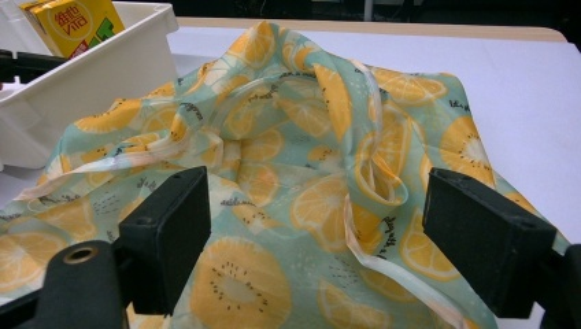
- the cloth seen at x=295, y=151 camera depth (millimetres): 241
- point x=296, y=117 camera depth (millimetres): 223
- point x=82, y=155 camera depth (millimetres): 196
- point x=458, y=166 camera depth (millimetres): 170
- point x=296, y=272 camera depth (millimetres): 126
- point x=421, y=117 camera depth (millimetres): 187
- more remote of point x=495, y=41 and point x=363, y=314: point x=495, y=41
